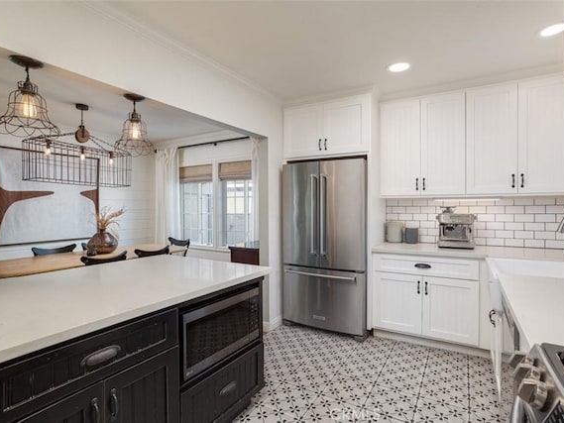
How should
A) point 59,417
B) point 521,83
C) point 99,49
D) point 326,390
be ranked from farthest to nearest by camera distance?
point 521,83 > point 326,390 > point 99,49 > point 59,417

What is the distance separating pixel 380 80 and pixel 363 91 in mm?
197

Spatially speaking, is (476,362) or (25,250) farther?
(25,250)

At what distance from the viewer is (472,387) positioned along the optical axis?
6.93 feet

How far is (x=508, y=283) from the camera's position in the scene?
4.94 feet

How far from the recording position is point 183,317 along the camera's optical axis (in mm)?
1487

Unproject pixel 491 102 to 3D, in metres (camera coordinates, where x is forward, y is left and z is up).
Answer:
(2.69, -1.92, 1.00)

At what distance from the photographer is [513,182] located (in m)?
2.63

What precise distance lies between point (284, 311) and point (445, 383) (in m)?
1.67

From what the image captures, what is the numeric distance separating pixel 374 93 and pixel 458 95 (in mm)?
784

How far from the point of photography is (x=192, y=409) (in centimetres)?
153

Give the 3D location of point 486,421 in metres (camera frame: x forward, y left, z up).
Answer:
(1.76, -1.23, -1.26)

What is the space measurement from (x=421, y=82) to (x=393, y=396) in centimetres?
271

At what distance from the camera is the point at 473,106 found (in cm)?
276

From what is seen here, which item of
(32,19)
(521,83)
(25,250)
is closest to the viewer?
(32,19)

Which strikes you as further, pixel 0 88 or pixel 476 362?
pixel 0 88

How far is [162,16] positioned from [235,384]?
2.29 m

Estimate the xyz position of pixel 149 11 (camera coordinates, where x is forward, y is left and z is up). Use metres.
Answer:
(1.84, 0.80, 1.21)

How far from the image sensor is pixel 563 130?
2.44m

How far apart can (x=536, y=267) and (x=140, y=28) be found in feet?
10.9

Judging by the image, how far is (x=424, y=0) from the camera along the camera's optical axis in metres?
1.71

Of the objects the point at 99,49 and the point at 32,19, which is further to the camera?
the point at 99,49

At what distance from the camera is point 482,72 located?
2.62m
